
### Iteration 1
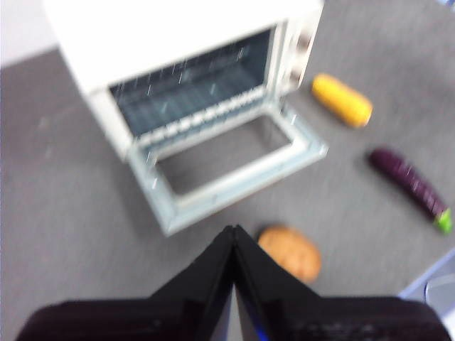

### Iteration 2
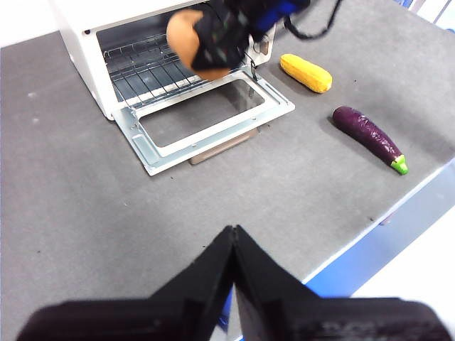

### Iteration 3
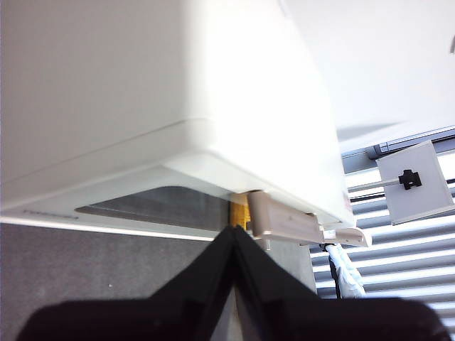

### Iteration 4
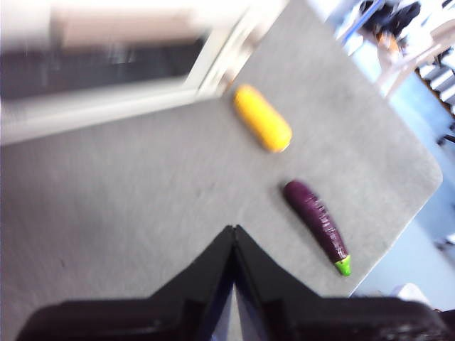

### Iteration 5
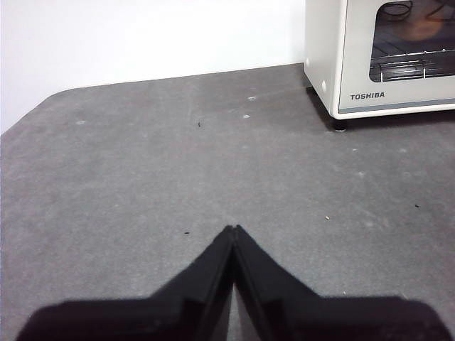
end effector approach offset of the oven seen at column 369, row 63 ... 11.6in
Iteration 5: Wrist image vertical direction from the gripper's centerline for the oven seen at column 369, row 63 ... up
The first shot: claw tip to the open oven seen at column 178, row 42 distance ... 14.5in
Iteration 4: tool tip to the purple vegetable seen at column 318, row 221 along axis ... 13.6in
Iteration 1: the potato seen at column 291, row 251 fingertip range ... 13.8in
